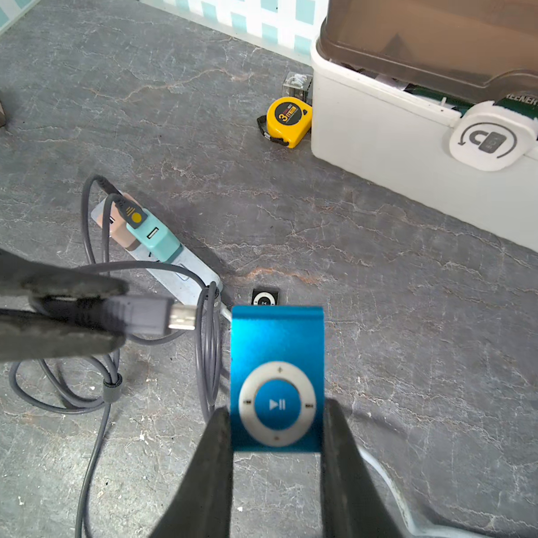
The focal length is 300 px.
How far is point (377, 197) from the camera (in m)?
0.366
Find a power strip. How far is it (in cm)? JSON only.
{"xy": [178, 283], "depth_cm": 32.0}
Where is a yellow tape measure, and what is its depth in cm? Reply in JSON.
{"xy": [286, 120], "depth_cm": 38.1}
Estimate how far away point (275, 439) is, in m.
0.087
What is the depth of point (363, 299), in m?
0.326
